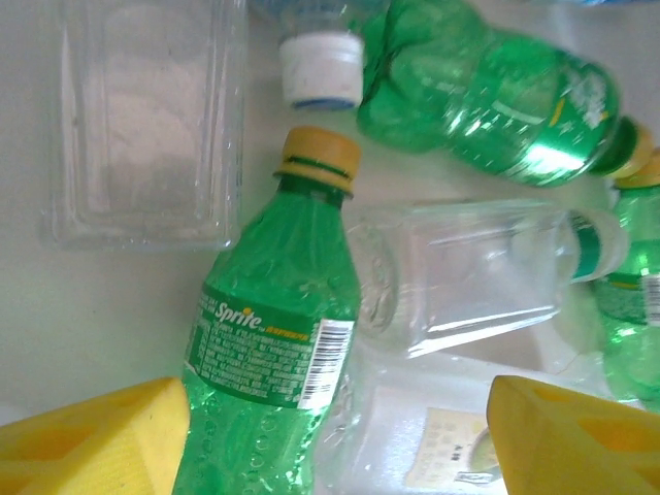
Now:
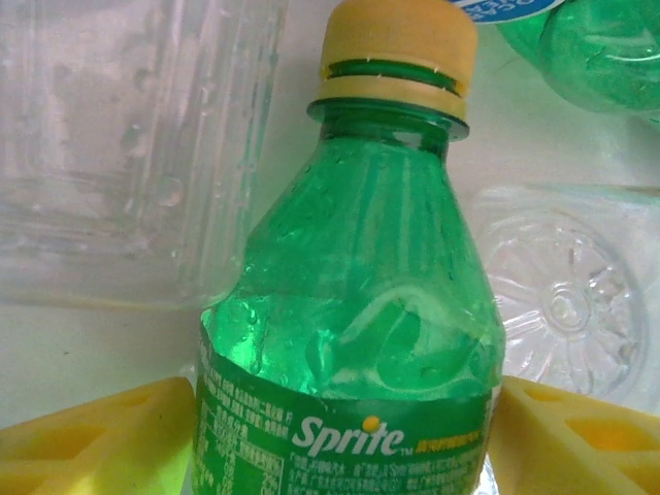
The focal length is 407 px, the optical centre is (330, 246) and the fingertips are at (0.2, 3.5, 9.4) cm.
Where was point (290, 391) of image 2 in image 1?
[219, 291]
